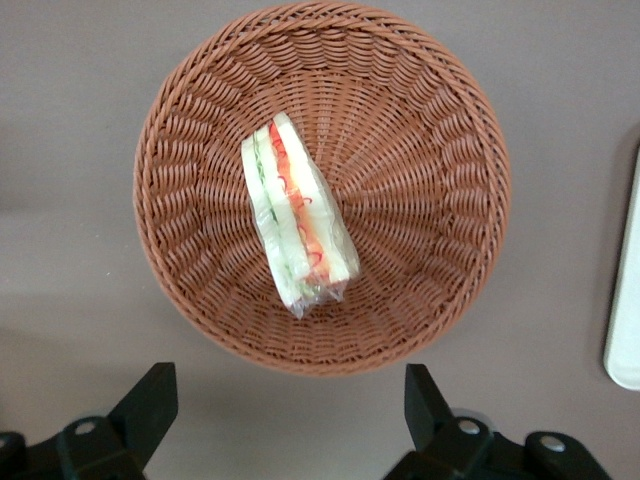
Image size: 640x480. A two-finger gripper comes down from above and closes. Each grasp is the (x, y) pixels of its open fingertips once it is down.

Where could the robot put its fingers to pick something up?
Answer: [[252, 274], [361, 220]]

